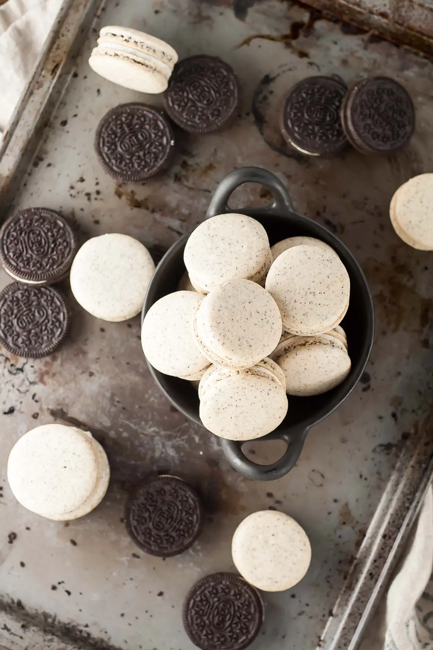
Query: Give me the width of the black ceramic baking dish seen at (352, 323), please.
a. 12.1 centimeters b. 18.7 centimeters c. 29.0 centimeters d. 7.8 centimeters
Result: a
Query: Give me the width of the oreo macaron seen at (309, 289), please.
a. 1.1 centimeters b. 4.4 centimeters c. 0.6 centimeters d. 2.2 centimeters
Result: b
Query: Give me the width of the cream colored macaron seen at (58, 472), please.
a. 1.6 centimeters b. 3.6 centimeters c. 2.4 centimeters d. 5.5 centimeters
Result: d
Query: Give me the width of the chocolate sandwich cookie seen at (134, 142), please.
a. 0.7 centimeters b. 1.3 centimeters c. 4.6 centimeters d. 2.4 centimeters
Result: c
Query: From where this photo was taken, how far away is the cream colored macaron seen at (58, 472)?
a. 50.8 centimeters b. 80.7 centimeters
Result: a
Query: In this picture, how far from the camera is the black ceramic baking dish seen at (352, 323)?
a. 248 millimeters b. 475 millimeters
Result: b
